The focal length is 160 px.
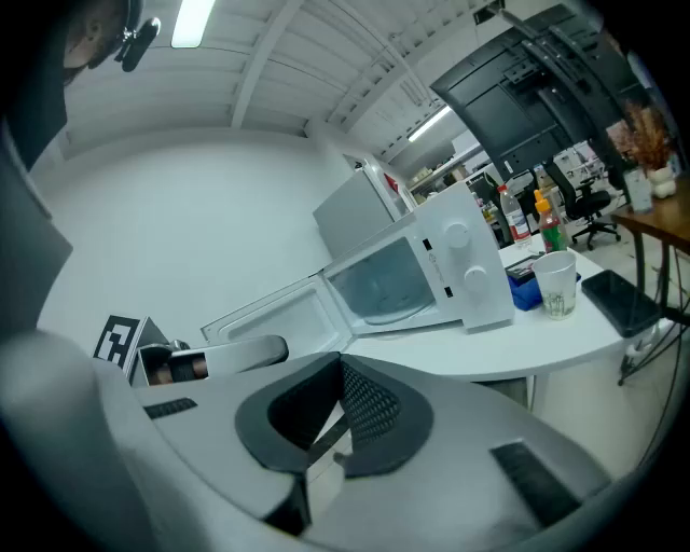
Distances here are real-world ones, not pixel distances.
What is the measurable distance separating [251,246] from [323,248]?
54.7 cm

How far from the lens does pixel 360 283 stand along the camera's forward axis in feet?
2.043

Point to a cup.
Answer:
(555,284)

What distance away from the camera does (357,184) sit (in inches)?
37.91

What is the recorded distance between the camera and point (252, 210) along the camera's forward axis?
3.423 feet

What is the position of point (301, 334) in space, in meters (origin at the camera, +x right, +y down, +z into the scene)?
(-0.120, 0.168, 0.435)

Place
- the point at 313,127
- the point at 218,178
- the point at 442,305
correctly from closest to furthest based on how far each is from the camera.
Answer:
the point at 442,305 → the point at 218,178 → the point at 313,127

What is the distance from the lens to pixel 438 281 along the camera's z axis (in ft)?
1.018

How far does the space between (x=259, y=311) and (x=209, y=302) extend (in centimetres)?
64.0

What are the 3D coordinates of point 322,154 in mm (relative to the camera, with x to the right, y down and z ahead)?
(-255, -1454, 1703)

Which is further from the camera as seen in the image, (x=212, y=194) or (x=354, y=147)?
(x=354, y=147)

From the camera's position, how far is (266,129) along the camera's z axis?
139.3cm

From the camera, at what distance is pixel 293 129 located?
1.674 meters

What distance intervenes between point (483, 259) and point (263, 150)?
187.4cm

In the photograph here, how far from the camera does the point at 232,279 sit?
849 millimetres

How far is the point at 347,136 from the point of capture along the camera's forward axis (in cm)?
197.3

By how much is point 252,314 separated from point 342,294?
29.5cm

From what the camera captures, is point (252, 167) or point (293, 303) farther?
point (252, 167)
